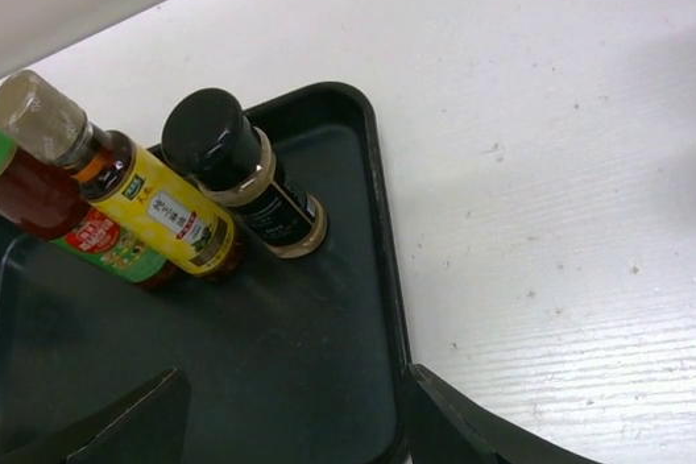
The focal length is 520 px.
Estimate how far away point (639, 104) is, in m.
0.258
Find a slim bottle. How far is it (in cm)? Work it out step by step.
Pixel: (120, 178)
Endpoints: (96, 207), (140, 146)
Size in pixels = √((140 − 96)² + (207 − 146)²) = 75 px
Real size ≈ 3.6 cm
Depth = focal length × real size ÷ size in pixels = 520 × 3.6 ÷ 75 = 25.0 cm
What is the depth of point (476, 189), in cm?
27.9
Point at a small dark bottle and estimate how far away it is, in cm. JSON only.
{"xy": [211, 143], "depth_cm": 21.9}
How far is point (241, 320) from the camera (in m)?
0.311
